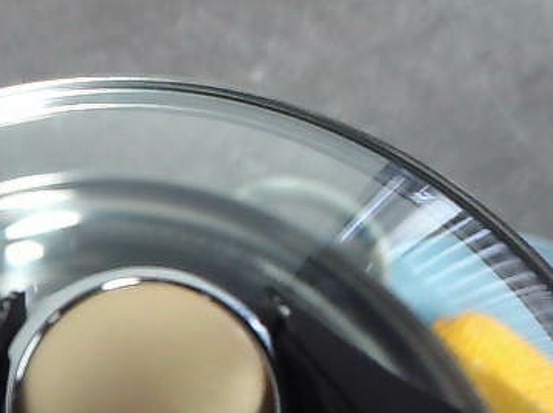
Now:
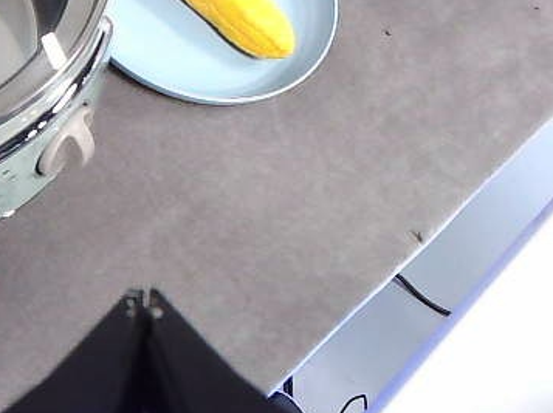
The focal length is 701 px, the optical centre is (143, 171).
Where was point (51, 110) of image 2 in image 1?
out of view
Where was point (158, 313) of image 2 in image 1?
on the gripper
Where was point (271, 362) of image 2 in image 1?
out of view
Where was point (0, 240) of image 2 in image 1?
out of view
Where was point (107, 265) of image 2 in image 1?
out of view
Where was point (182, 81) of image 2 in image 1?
out of view
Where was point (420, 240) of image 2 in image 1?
out of view
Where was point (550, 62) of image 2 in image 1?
out of view
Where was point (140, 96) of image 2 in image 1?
out of view
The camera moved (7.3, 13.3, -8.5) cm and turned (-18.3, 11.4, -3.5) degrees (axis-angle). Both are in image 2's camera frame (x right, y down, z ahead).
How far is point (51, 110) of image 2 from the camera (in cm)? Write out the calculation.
Same point in image 1: out of view, so can't triangulate
Estimated depth ≈ 30.2 cm
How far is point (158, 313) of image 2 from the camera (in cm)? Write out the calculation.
Same point in image 1: it moves with the camera, so can't triangulate
Estimated depth ≈ 11.9 cm
